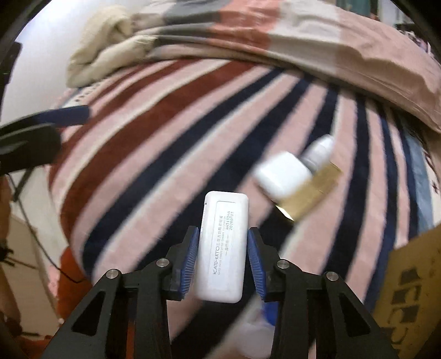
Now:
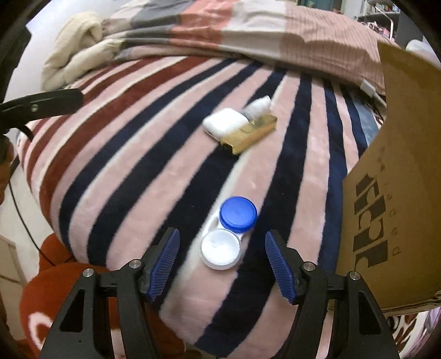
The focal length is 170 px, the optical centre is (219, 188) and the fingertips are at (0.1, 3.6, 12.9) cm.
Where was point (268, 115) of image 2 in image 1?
[331, 163]
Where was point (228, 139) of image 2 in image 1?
[287, 202]
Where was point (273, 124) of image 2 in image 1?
[335, 179]
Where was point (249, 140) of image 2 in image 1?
[309, 204]
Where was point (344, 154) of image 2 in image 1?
[396, 214]
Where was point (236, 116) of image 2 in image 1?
[296, 166]
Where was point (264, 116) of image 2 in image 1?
[327, 166]
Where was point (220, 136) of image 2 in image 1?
[278, 197]
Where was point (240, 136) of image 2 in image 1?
[300, 198]
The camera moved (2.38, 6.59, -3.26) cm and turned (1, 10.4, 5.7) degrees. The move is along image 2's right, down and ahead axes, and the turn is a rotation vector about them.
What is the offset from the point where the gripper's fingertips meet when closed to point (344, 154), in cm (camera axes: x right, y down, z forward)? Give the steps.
Same point in image 1: (396, 214)
Lens distortion: too large to triangulate
Estimated depth ≈ 19.5 cm
Right of the camera ≈ 18.2 cm
Down from the camera ≈ -4.9 cm
Offset = (right, down, depth) - fingertips = (18.2, -4.9, 19.5) - (0.1, 3.6, 12.9) = (18.1, -8.5, 6.6) cm
Between the fingers? no
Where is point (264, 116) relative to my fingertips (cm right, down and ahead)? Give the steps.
Same point in image 1: (327, 166)
Lens distortion: too large to triangulate
Estimated depth ≈ 20.4 cm
Right of the camera ≈ 5.9 cm
Down from the camera ≈ -9.5 cm
Offset = (right, down, depth) - fingertips = (5.9, -9.5, 20.4) - (0.1, 3.6, 12.9) = (5.8, -13.1, 7.5) cm
Between the fingers? no
